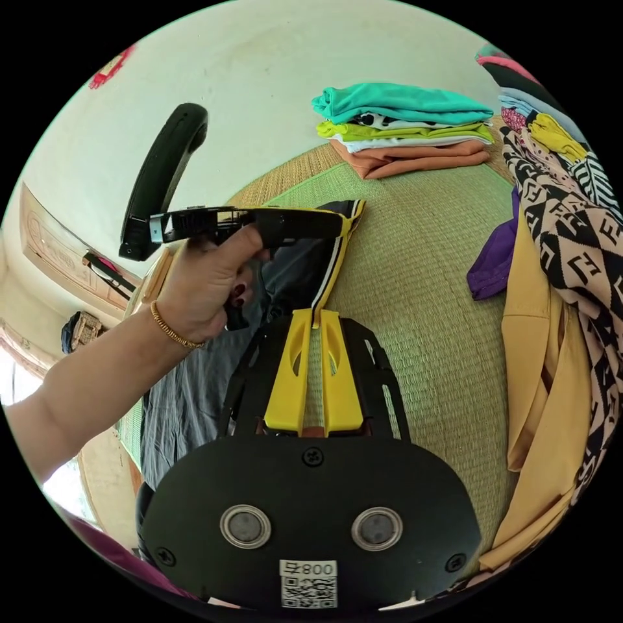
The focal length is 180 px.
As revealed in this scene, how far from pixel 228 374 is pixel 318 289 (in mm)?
168

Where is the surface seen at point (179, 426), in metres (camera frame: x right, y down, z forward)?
(-0.240, 0.196, 0.238)

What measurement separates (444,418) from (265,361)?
14.0 centimetres

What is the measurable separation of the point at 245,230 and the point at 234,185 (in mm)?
660

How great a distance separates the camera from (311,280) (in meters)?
0.21

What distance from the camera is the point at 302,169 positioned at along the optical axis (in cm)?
40.2

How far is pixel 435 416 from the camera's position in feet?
0.36

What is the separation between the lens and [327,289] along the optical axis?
191mm

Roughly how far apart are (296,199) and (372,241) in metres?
0.23

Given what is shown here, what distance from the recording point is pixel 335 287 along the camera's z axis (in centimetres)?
20.2

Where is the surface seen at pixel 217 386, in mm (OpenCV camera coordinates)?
(-138, 100, 229)

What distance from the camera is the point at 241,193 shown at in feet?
1.81

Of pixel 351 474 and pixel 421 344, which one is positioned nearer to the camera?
pixel 351 474

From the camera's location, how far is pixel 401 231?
0.613ft

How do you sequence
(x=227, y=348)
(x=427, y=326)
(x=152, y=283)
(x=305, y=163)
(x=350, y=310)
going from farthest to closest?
(x=152, y=283), (x=305, y=163), (x=227, y=348), (x=350, y=310), (x=427, y=326)

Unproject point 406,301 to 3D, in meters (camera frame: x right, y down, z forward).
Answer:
(0.088, -0.015, 0.157)

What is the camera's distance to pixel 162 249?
0.73m

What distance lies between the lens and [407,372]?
0.14 meters

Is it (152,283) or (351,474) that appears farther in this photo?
(152,283)

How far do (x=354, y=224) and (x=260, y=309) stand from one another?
0.17 metres

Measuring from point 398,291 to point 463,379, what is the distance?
0.10 meters

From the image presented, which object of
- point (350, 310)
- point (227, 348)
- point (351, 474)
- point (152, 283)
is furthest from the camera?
point (152, 283)

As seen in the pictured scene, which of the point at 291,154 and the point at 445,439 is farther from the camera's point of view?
the point at 291,154
